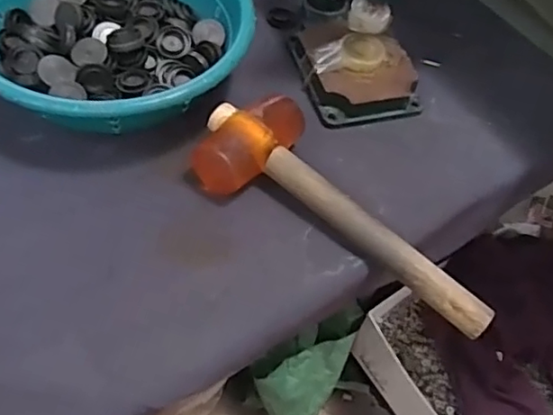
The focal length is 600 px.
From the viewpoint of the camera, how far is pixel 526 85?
0.665m

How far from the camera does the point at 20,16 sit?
61.1 cm

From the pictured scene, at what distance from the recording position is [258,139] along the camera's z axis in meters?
0.531

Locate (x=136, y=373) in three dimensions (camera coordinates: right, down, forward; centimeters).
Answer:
(-10.5, 12.5, 46.1)

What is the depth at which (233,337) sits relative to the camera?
1.577 feet

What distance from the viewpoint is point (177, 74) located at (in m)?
0.576

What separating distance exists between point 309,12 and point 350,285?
345mm

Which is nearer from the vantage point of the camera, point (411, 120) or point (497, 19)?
point (411, 120)

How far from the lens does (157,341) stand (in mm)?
475

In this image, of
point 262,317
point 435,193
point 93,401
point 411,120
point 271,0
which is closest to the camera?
point 93,401

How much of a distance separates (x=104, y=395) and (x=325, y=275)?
7.80 inches

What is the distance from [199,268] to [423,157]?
0.254m

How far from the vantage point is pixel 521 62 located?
690mm

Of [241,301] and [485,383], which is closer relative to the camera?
[241,301]

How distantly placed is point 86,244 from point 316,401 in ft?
1.542

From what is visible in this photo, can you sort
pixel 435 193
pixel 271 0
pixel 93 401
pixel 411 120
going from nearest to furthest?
pixel 93 401, pixel 435 193, pixel 411 120, pixel 271 0

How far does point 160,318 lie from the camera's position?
486mm

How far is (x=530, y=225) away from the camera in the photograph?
1.191m

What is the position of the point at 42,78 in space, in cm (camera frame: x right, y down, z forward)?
(-21.2, -11.7, 54.6)

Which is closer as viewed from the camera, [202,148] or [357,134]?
[202,148]

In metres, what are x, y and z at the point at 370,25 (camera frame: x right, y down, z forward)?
(0.094, -0.182, 0.585)

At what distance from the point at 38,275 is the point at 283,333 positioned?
8.11 inches

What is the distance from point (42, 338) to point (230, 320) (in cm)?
14.3
